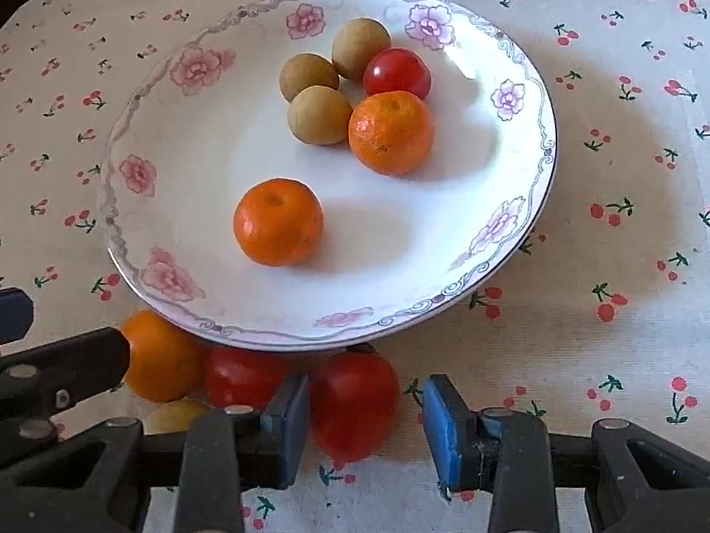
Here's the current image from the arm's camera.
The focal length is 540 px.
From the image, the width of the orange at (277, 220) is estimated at three centimetres.
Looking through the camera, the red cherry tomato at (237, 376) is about sixteen centimetres away.
